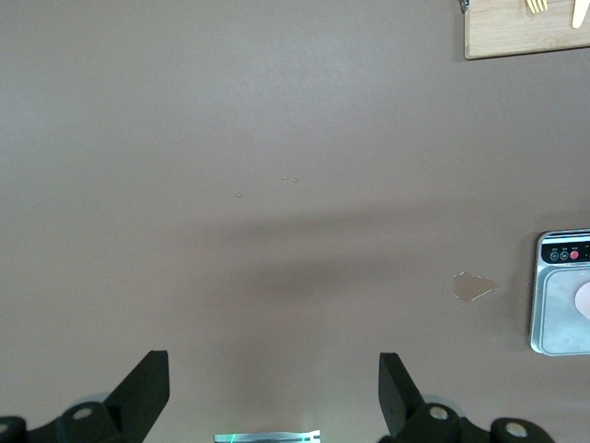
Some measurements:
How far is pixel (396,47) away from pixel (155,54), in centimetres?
About 33.7 centimetres
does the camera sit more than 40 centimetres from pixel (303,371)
Yes
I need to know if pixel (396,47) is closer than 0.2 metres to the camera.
No
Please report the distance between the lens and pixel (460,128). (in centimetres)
About 51.2 centimetres
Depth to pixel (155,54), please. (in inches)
About 19.6 inches
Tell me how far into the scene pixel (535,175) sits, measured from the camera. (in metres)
About 0.525 metres
